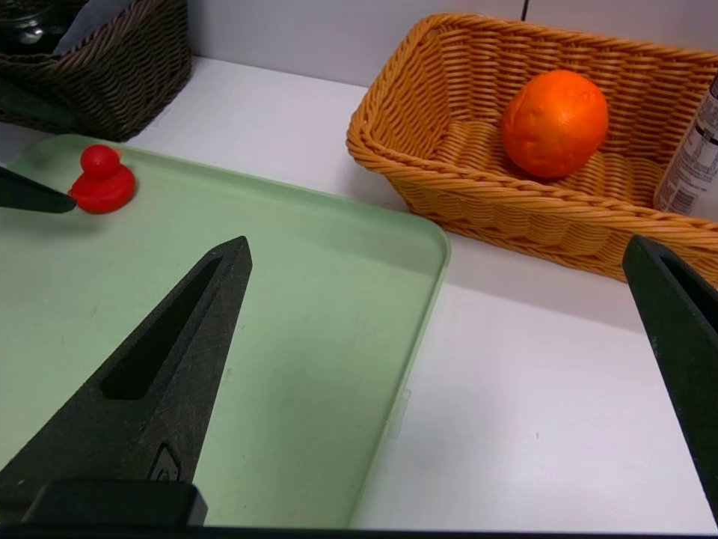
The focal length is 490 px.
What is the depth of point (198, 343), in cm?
8.4
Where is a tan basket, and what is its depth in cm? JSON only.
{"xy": [424, 126], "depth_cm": 39.6}
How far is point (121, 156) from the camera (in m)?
0.42
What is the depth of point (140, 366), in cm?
7.9
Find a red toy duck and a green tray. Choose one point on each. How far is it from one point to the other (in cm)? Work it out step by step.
Red toy duck: pixel (105, 186), depth ≈ 37.4 cm
Green tray: pixel (39, 285), depth ≈ 34.2 cm
Difference in the image plane ≈ 8.2 cm
Depth difference = 37.4 − 34.2 = 3.2 cm
Straight-line distance = √(difference in the image plane² + depth difference²) = √(8.2² + 3.2²) = 8.8 cm
